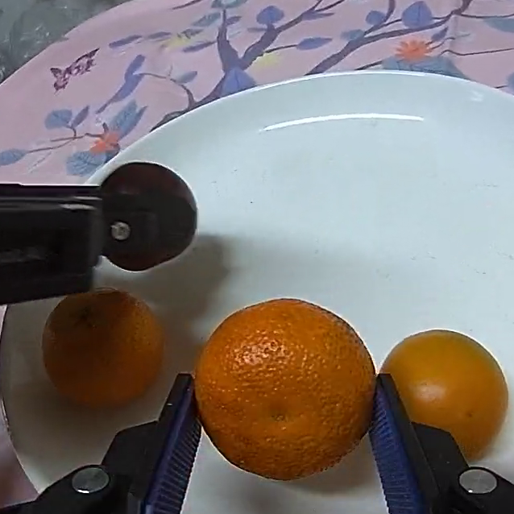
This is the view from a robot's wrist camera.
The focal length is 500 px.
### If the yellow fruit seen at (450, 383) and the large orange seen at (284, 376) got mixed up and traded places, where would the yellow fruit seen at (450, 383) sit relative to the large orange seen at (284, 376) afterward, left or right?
Left

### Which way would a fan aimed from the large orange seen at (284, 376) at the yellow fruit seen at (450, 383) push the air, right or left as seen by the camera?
Right

